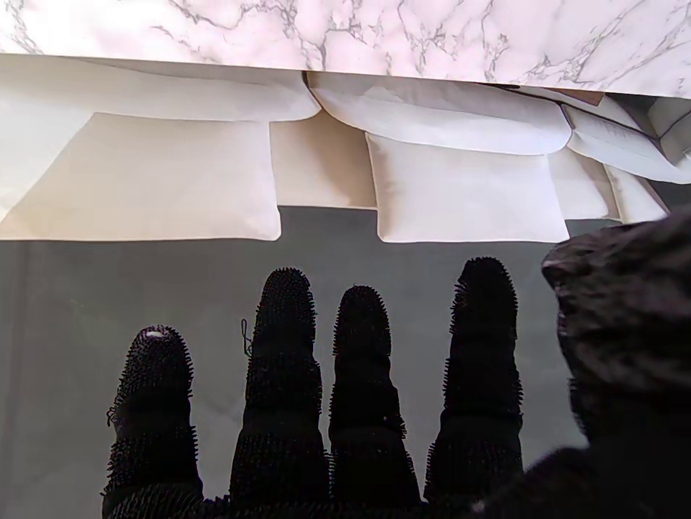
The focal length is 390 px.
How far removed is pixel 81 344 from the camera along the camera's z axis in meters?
0.354

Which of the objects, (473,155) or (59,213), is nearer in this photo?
(59,213)

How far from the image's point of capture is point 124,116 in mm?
430

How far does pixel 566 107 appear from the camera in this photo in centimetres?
67.2

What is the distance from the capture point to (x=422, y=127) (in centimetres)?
51.9

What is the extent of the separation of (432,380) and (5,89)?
0.526 meters

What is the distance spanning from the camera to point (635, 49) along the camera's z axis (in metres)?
0.392

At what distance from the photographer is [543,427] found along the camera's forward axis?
1.491 feet

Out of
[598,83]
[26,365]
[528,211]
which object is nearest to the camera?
[26,365]

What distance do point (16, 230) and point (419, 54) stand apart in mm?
401

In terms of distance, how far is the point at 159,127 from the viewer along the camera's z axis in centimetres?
43.6

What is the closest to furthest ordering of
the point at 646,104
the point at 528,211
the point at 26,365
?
the point at 26,365
the point at 528,211
the point at 646,104

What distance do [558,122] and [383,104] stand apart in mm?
330

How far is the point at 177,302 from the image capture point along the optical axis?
384 millimetres

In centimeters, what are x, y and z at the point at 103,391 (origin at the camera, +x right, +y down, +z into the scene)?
(-20.9, 11.4, 34.6)

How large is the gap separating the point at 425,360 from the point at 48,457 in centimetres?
35.8

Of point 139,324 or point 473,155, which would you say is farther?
point 473,155

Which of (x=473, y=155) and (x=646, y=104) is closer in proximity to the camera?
(x=473, y=155)

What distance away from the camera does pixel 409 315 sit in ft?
1.512

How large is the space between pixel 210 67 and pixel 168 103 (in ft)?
0.218

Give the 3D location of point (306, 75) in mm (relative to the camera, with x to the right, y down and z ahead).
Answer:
(-48, -232, 502)

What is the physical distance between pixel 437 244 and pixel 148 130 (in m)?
0.358

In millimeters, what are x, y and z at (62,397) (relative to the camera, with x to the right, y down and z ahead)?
(-238, 116, 338)
